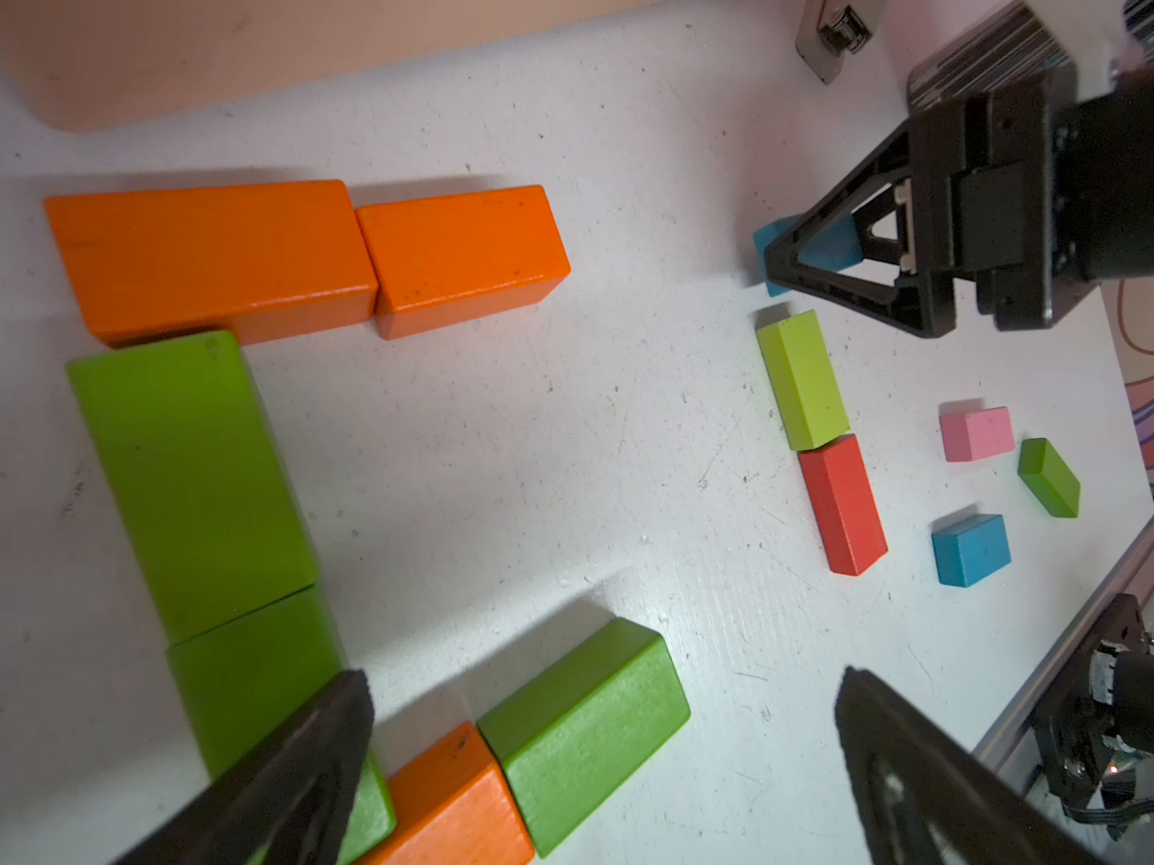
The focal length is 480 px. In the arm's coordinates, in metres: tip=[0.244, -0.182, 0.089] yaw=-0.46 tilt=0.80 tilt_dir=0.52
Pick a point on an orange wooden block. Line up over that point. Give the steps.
Orange wooden block: at (459, 824)
Going straight down, the gripper lands at: (486, 626)
Gap right in the picture ≈ -0.013 m
Gap up in the picture ≈ -0.039 m
Picture right, in the arm's axes = (cos(yaw), sin(yaw)) = (cos(-0.46), sin(-0.46)) = (0.896, -0.444)
Picture up, in the arm's axes = (-sin(yaw), cos(yaw)) = (0.444, 0.896)
Move = gap right × picture right + gap up × picture up = -0.013 × (0.896, -0.444) + (-0.039) × (0.444, 0.896) = (-0.029, -0.029) m
New position = tip + move = (0.244, -0.182) + (-0.029, -0.029) = (0.215, -0.211) m
Distance to move = √((-0.029)² + (-0.029)²) = 0.041 m
Lined up to begin with (within 0.02 m)? 0.041 ≥ 0.02, so no
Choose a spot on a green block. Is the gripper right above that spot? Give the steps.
Green block: at (579, 728)
Going straight down, the gripper lands at: (486, 626)
Gap right in the picture ≈ 0.020 m
Gap up in the picture ≈ -0.025 m
Picture right, in the arm's axes = (cos(yaw), sin(yaw)) = (cos(-0.46), sin(-0.46)) = (0.896, -0.444)
Picture up, in the arm's axes = (-sin(yaw), cos(yaw)) = (0.444, 0.896)
Move = gap right × picture right + gap up × picture up = 0.020 × (0.896, -0.444) + (-0.025) × (0.444, 0.896) = (0.007, -0.031) m
New position = tip + move = (0.244, -0.182) + (0.007, -0.031) = (0.251, -0.213) m
Distance to move = √(0.007² + (-0.031)²) = 0.032 m
Lined up (within 0.02 m)? 0.032 ≥ 0.02, so no
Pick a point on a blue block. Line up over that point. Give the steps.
Blue block: at (968, 545)
Going straight down, the gripper lands at: (486, 626)
Gap right in the picture ≈ 0.281 m
Gap up in the picture ≈ 0.016 m
Picture right, in the arm's axes = (cos(yaw), sin(yaw)) = (cos(-0.46), sin(-0.46)) = (0.896, -0.444)
Picture up, in the arm's axes = (-sin(yaw), cos(yaw)) = (0.444, 0.896)
Move = gap right × picture right + gap up × picture up = 0.281 × (0.896, -0.444) + 0.016 × (0.444, 0.896) = (0.259, -0.110) m
New position = tip + move = (0.244, -0.182) + (0.259, -0.110) = (0.503, -0.292) m
Distance to move = √(0.259² + (-0.110)²) = 0.281 m
Lined up to begin with (within 0.02 m)? 0.281 ≥ 0.02, so no
